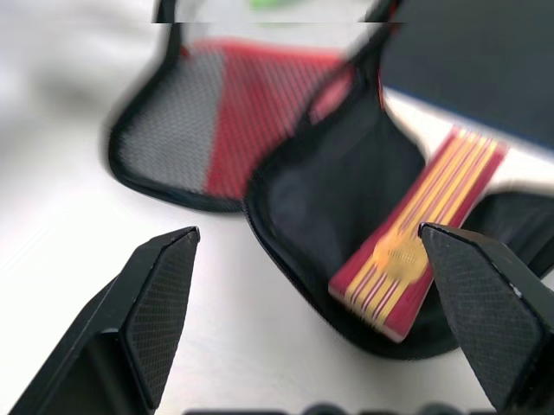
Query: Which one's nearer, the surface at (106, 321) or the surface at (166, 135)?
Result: The surface at (106, 321)
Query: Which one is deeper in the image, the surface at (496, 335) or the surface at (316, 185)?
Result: The surface at (316, 185)
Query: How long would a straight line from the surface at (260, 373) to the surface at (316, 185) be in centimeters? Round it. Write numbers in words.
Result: Nine centimetres
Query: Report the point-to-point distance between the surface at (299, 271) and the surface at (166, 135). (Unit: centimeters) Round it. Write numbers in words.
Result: Twelve centimetres
